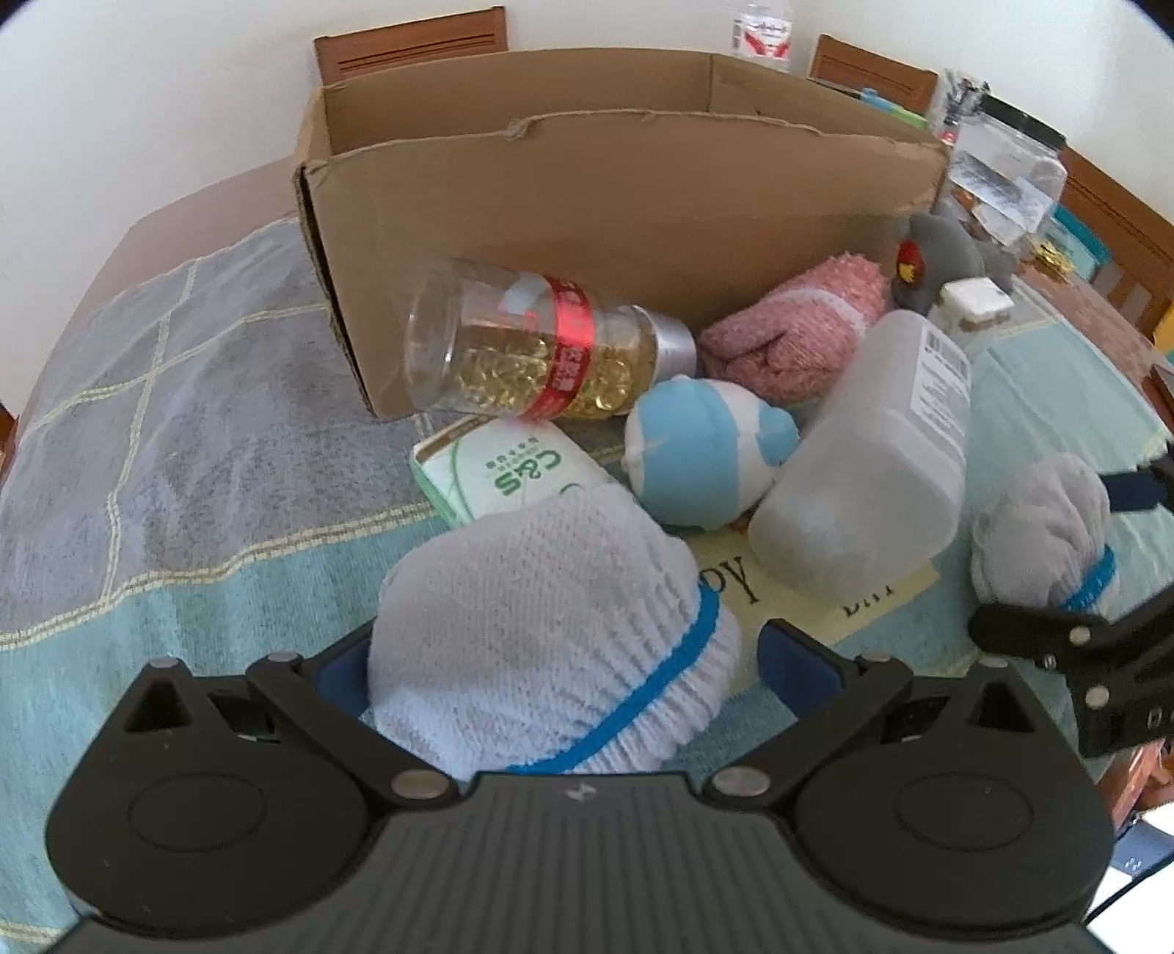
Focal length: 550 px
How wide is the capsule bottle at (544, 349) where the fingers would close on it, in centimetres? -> 4.2 cm
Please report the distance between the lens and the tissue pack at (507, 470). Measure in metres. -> 0.162 m
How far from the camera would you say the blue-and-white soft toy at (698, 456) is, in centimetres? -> 14.3 cm
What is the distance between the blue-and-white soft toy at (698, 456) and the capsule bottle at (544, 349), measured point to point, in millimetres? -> 51 mm
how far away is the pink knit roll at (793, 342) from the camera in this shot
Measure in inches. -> 6.4 in
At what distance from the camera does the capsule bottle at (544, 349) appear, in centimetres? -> 14.7 cm
